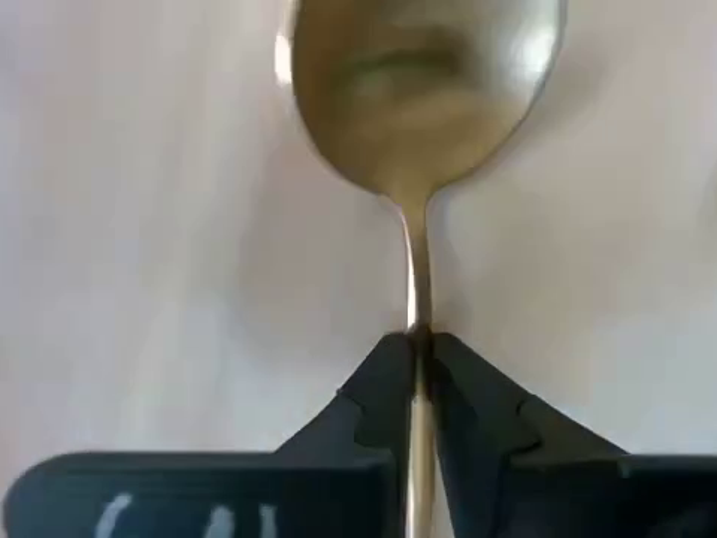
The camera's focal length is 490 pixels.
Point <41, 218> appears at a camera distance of 0.091 m.
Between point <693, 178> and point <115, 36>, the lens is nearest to point <115, 36>.
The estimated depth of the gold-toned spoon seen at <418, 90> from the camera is 0.096 m.
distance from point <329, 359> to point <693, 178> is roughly 0.092 m
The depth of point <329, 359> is 0.106 m.
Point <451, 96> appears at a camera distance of 0.096 m.
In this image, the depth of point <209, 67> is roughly 0.088 m.
